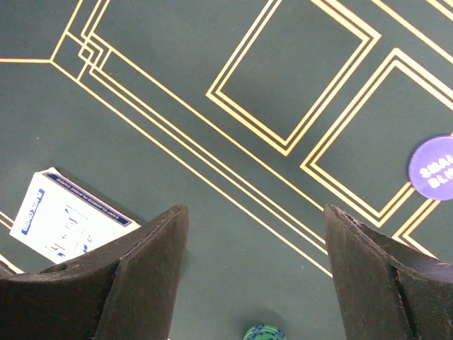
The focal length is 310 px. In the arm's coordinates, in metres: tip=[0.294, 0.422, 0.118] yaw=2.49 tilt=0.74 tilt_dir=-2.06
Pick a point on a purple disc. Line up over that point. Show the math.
Purple disc: at (444, 163)
Where the gripper would land: (273, 196)
Error right in the image ≈ 0.126 m
Error up in the image ≈ 0.028 m
Image right, in the arm's axes = (cos(yaw), sin(yaw)) = (cos(2.49), sin(2.49)) = (-0.795, 0.606)
Image up, in the arm's axes = (-sin(yaw), cos(yaw)) = (-0.606, -0.795)
Move = error right × image right + error up × image up = 0.126 × (-0.795, 0.606) + 0.028 × (-0.606, -0.795) = (-0.117, 0.054) m
New position = tip + move = (0.294, 0.422) + (-0.117, 0.054) = (0.177, 0.476) m
Length of the move = √((-0.117)² + 0.054²) = 0.129 m
Lined up before the move (within 0.02 m)? 0.129 ≥ 0.02, so no
